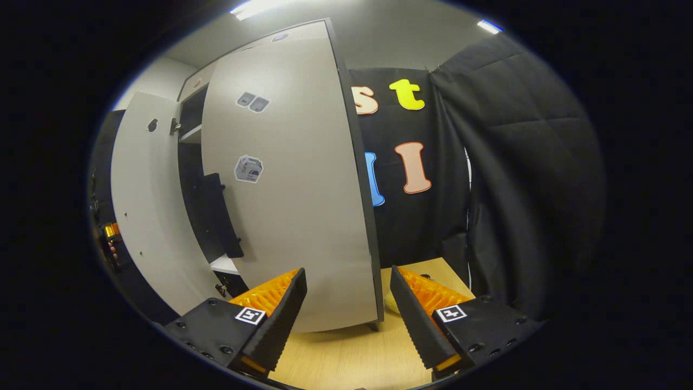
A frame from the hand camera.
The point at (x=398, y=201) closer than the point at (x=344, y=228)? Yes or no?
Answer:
No.
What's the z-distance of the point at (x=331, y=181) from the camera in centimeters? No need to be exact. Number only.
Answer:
26
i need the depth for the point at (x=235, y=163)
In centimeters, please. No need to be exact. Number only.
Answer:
22
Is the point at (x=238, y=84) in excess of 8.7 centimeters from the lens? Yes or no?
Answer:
Yes.
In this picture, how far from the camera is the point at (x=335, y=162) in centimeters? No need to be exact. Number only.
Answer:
25
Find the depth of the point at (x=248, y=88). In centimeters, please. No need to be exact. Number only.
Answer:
20
